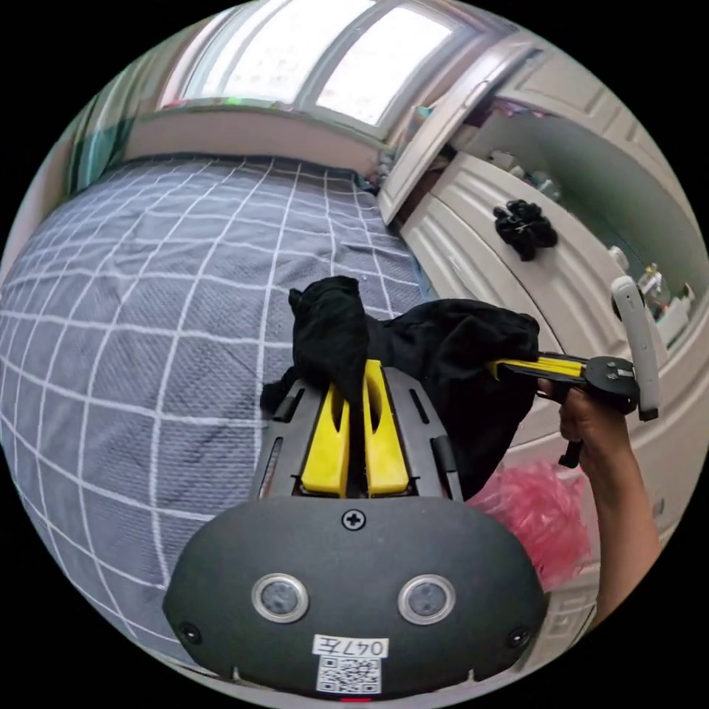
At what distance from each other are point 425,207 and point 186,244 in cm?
86.0

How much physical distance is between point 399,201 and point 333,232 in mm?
328

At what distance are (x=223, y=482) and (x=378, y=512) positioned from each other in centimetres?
32.8

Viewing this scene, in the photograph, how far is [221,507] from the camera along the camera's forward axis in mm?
228

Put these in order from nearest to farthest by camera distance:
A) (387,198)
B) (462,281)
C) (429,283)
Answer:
(462,281)
(429,283)
(387,198)

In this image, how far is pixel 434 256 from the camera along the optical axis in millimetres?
653

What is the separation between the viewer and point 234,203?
22.70 inches

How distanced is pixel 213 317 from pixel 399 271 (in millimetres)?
625

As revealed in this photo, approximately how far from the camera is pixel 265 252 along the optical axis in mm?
511

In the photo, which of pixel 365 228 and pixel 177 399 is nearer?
pixel 177 399

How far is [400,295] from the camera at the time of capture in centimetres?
66.1

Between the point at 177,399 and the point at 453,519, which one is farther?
the point at 177,399

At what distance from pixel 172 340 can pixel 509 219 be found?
816 mm

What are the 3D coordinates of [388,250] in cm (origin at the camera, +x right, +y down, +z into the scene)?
(12.8, -43.4, 75.7)

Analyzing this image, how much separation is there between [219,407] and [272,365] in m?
0.127

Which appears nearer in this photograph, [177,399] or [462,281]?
[177,399]

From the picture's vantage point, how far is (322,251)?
0.607m

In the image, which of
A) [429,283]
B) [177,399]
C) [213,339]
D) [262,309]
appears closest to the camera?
[177,399]

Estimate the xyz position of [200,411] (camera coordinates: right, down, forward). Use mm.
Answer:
(-260, 86, 283)

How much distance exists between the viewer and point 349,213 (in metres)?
0.846

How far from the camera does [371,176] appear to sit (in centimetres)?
98.1

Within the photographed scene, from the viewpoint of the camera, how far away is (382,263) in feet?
2.342

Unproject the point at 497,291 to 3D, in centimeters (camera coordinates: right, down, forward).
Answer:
(37.0, -18.0, 45.6)
